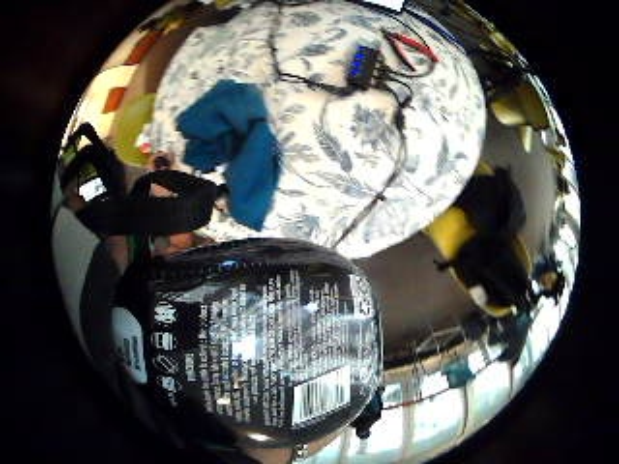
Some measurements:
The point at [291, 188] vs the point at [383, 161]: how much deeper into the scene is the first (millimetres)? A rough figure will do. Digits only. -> 38
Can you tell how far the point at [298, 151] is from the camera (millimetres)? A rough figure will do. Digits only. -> 228
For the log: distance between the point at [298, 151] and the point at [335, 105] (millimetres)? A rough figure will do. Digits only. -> 96
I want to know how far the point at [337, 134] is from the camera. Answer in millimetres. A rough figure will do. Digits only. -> 211
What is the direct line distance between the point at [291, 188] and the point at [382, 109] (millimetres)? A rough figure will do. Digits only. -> 201
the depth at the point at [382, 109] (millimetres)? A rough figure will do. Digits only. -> 184
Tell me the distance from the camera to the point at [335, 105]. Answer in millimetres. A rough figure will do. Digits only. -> 193
